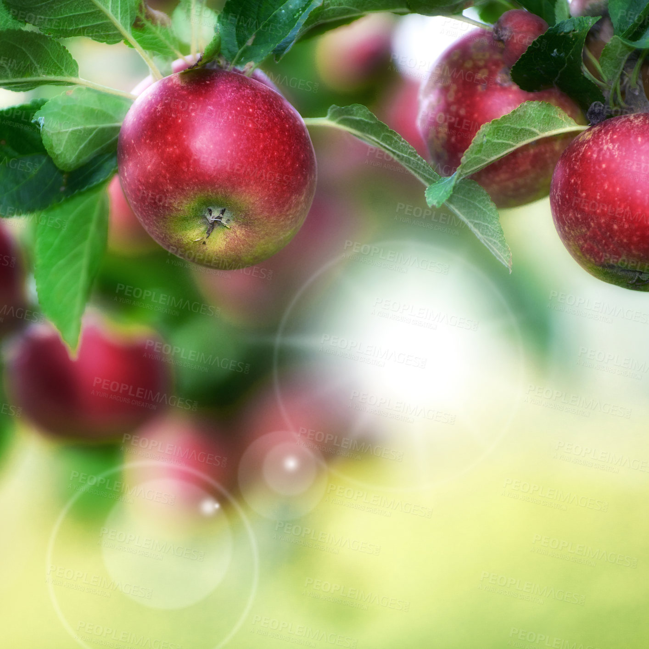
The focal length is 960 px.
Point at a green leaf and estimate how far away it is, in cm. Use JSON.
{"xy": [417, 166], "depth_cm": 33.4}
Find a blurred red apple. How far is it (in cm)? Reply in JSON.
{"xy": [479, 103], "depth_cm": 36.9}
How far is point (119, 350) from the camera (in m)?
0.48
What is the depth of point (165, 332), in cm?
47.3
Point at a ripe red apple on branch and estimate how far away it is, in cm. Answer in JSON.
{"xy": [216, 166], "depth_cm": 33.1}
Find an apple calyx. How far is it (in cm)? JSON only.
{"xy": [215, 220], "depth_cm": 34.9}
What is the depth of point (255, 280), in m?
0.47
